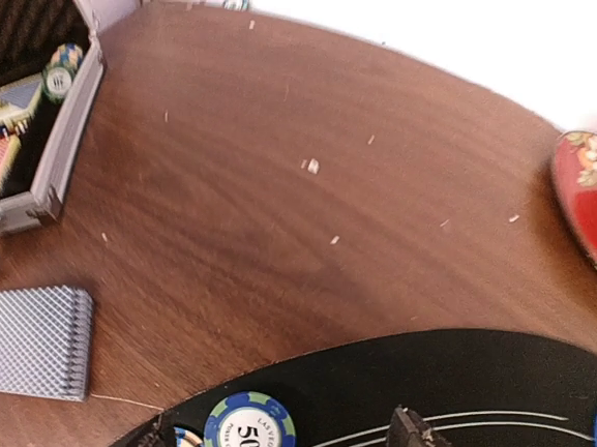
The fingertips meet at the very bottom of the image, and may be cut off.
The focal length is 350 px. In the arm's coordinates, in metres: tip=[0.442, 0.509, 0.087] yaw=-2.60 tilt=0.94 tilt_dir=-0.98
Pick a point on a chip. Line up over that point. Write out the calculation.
Chip: pixel (249, 437)
Where the gripper would land: (292, 433)
Error right in the image ≈ -0.018 m
Error up in the image ≈ -0.002 m
Image right, in the arm's axes = (cos(yaw), sin(yaw)) = (cos(-2.60), sin(-2.60)) = (-0.857, -0.516)
Image up, in the arm's axes = (-sin(yaw), cos(yaw)) = (0.516, -0.857)
Move = error right * image right + error up * image up = -0.018 * (-0.857, -0.516) + (-0.002) * (0.516, -0.857) = (0.014, 0.011) m
Goal = tip + move = (0.442, 0.509) + (0.014, 0.011) = (0.456, 0.520) m
Distance to move = sqrt(0.014^2 + 0.011^2) = 0.018 m
Lined up already (within 0.02 m)? 0.018 < 0.02, so yes
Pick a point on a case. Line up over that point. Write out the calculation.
Case: pixel (24, 35)
Where the gripper would land: (292, 433)
Error right in the image ≈ -0.270 m
Error up in the image ≈ 0.326 m
Image right, in the arm's axes = (cos(yaw), sin(yaw)) = (cos(-2.60), sin(-2.60)) = (-0.857, -0.516)
Image up, in the arm's axes = (-sin(yaw), cos(yaw)) = (0.516, -0.857)
Move = error right * image right + error up * image up = -0.270 * (-0.857, -0.516) + 0.326 * (0.516, -0.857) = (0.400, -0.140) m
Goal = tip + move = (0.442, 0.509) + (0.400, -0.140) = (0.842, 0.369) m
Distance to move = sqrt(0.400^2 + (-0.140)^2) = 0.424 m
Lined up already (within 0.02 m)? 0.424 >= 0.02, so no
